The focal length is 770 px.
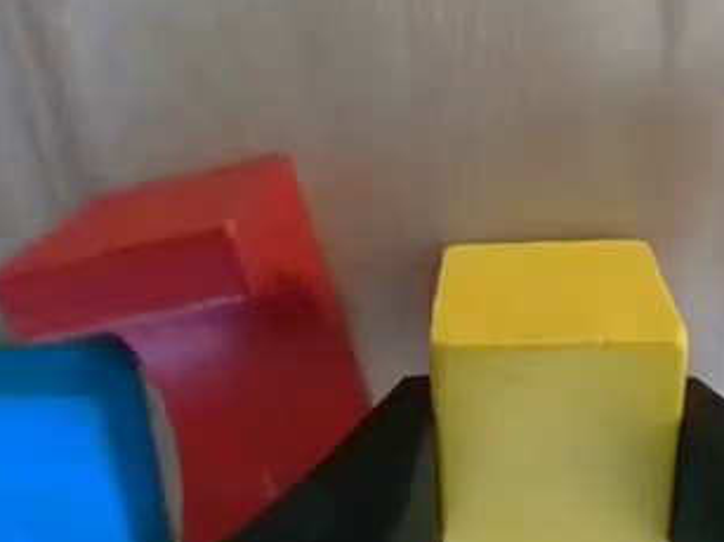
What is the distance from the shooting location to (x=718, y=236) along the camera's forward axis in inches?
4.06

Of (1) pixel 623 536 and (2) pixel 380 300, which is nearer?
(1) pixel 623 536

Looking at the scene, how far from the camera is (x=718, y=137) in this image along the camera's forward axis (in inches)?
3.84

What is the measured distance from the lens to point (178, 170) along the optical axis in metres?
0.11

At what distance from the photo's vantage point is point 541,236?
0.11 metres

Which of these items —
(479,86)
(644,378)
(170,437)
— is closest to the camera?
(644,378)

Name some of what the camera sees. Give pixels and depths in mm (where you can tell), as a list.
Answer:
- red block [192, 321]
- yellow block [555, 427]: 82 mm

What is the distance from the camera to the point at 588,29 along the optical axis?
0.311 ft

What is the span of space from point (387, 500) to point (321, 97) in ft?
0.19

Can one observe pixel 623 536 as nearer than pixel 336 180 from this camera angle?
Yes

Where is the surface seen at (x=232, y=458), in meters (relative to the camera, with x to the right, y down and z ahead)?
(-0.018, 0.026, 0.111)

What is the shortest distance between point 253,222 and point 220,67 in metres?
0.03

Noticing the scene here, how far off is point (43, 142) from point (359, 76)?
0.04 m

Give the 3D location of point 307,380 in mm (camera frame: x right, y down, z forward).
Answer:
(-7, 15, 104)

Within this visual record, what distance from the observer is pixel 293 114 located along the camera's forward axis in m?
0.11

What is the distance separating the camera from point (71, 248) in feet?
0.31

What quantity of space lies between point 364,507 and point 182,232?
38 millimetres

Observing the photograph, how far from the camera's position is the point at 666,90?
3.79 inches
